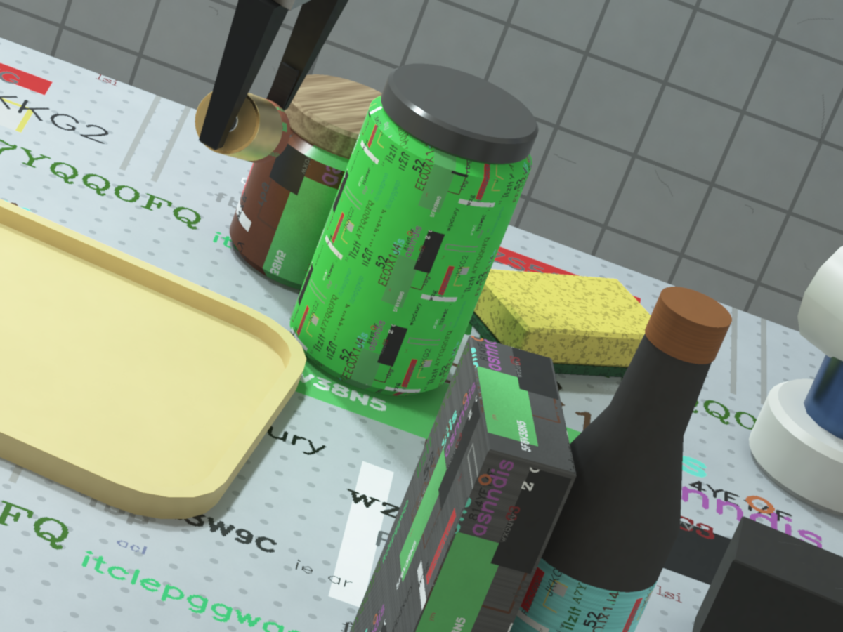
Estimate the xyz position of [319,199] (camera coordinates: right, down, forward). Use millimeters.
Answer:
(-53, -61, 1633)

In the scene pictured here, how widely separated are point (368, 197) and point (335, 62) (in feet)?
1.431

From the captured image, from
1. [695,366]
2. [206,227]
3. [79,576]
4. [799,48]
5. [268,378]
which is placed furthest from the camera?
[799,48]

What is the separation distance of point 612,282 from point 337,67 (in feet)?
1.025

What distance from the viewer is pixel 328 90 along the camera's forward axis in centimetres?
166.0

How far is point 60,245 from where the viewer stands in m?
1.600

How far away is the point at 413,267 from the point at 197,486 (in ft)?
0.628

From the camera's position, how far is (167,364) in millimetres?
1533

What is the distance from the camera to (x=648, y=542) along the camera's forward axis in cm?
124.6

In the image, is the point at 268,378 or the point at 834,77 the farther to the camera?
the point at 834,77

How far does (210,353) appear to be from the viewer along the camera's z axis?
155.8 centimetres

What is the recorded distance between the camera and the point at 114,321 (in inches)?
61.13

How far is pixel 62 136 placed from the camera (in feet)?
5.670

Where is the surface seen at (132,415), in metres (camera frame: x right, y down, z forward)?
(-0.136, 0.047, 1.477)

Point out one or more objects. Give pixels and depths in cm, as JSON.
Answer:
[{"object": "bottle", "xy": [627, 479], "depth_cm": 123.8}, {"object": "battery", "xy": [252, 130], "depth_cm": 120.9}]

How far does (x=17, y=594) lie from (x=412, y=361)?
32.3 cm

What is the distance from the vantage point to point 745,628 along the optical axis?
4.736ft

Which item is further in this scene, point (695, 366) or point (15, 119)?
point (15, 119)
